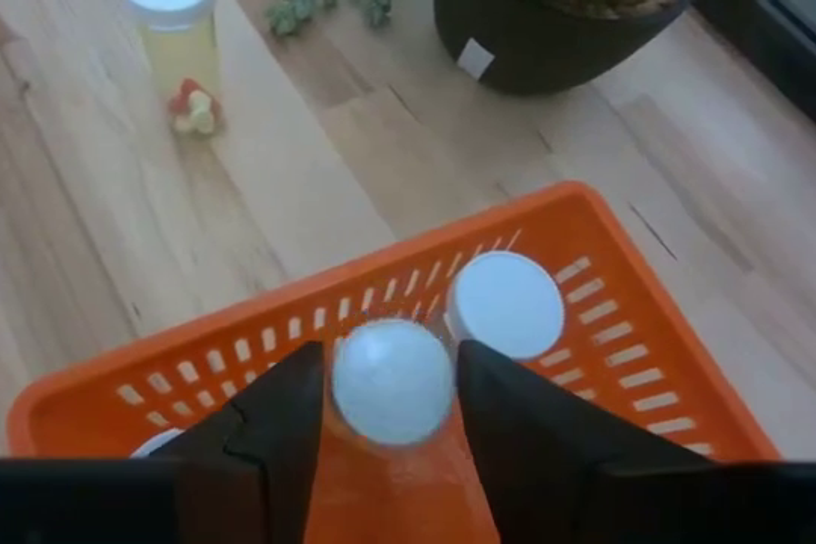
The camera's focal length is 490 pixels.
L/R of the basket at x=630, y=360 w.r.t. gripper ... Right
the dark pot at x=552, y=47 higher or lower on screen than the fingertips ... Higher
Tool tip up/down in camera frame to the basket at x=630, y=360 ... Down
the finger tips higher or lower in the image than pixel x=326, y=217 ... Lower
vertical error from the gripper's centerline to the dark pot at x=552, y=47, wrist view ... Up 7.1 cm
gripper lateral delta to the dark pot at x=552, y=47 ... Right 6.6 cm
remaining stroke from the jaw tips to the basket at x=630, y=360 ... 2.5 cm
